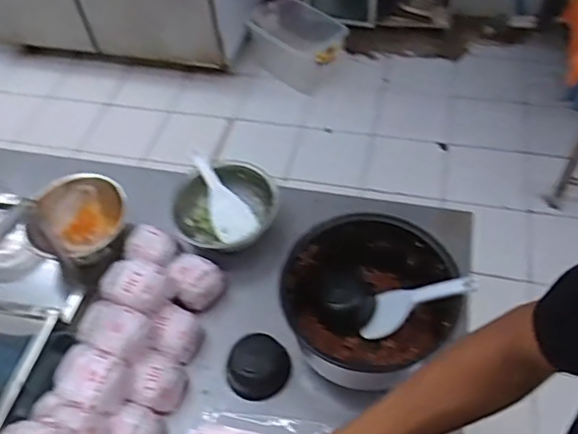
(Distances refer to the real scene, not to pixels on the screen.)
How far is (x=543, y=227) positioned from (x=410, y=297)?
1.25 metres

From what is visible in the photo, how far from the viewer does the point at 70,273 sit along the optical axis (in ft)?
2.83

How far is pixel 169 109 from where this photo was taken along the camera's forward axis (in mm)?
2410

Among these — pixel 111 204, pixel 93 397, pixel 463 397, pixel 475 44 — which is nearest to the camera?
pixel 463 397

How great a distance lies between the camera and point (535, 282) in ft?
5.53

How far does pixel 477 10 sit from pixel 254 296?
203.0cm

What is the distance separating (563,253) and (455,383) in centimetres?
140.5

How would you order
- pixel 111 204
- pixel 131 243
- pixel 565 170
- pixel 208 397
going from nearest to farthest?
pixel 208 397 → pixel 131 243 → pixel 111 204 → pixel 565 170

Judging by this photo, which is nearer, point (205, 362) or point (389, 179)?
point (205, 362)

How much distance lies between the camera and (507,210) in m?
1.87

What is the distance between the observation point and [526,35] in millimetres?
2301

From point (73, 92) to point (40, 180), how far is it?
5.208 feet

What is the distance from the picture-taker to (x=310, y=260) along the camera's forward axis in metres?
0.81

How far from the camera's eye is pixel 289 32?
2.51 m

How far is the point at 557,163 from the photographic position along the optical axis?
6.168ft

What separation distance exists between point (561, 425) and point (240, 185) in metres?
0.59

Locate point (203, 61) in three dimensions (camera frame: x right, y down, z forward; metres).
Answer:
(-0.369, -0.667, 2.415)

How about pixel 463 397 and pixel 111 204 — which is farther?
pixel 111 204

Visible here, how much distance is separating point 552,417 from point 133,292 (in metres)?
0.59

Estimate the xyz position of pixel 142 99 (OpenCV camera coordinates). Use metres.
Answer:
(-0.630, -0.504, 2.421)

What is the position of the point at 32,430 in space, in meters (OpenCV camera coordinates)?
(-0.286, 0.238, 0.626)

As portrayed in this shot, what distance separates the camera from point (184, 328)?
799mm

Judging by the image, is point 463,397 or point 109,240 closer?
point 463,397
